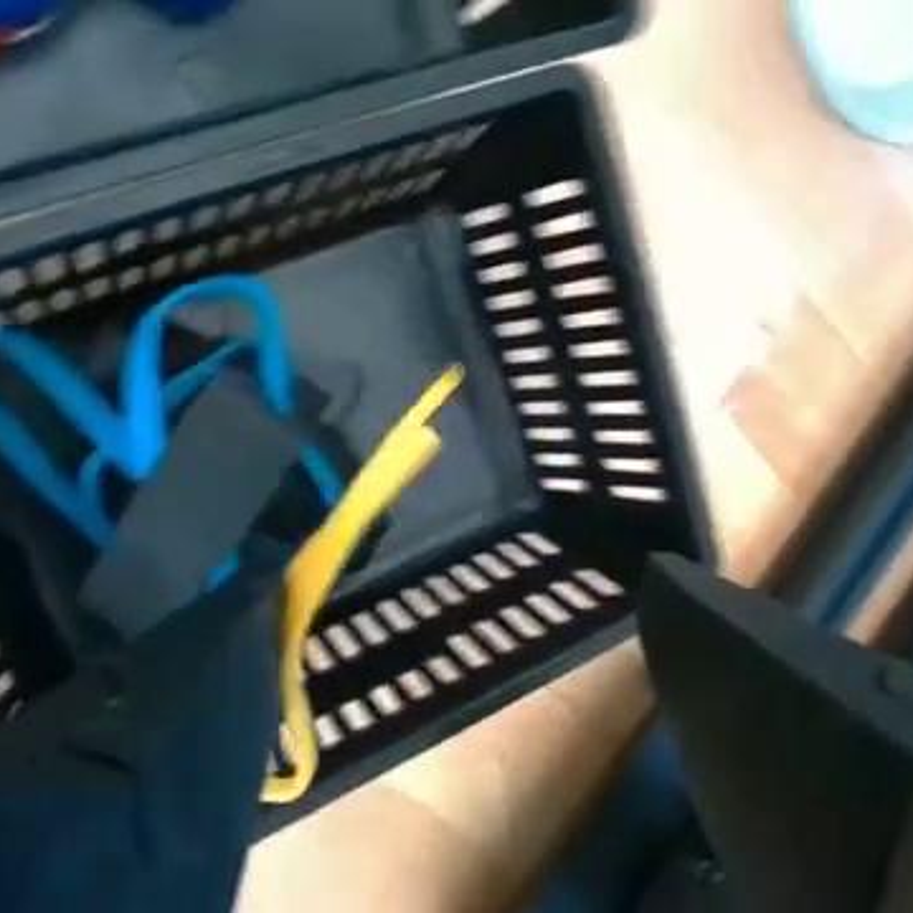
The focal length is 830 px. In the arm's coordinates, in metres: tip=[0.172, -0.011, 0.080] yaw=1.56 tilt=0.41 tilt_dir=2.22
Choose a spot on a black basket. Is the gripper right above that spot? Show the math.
Black basket: at (427, 224)
Spot straight below the gripper: (309, 486)
Gap right in the image ≈ 0.029 m
Gap up in the image ≈ 0.063 m
Image right, in the arm's axes = (cos(yaw), sin(yaw)) = (cos(1.56), sin(1.56)) = (0.011, 1.000)
Image up, in the arm's axes = (-sin(yaw), cos(yaw)) = (-1.000, 0.011)
Move = gap right · image right + gap up · image up = 0.029 · (0.011, 1.000) + 0.063 · (-1.000, 0.011) = (-0.063, 0.030) m
Goal = tip + move = (0.172, -0.011) + (-0.063, 0.030) = (0.109, 0.019) m
Length of the move = √((-0.063)² + 0.030²) = 0.070 m
Lined up (within 0.02 m)? 0.070 ≥ 0.02, so no
